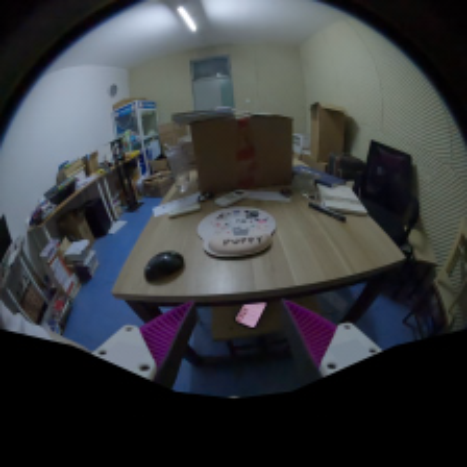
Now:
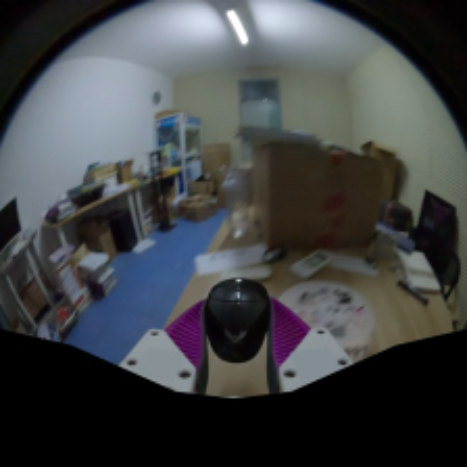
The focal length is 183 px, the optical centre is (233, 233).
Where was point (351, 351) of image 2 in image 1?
[246, 239]
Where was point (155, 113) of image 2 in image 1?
[113, 104]
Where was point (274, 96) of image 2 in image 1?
[225, 71]
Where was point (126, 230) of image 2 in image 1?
[99, 216]
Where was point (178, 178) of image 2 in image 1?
[139, 160]
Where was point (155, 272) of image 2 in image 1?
[130, 246]
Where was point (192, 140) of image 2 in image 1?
[149, 123]
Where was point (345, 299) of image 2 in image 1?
[253, 215]
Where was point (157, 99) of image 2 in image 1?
[113, 91]
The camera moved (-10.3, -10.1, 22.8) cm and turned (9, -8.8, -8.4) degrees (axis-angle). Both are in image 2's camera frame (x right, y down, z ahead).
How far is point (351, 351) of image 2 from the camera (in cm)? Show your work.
Match in image 1: (246, 239)
Lens distortion: too large to triangulate
Depth by eye ≈ 20.1 cm
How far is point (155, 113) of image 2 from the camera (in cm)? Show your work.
Match in image 1: (113, 104)
Lens distortion: too large to triangulate
Depth by eye ≈ 280.0 cm
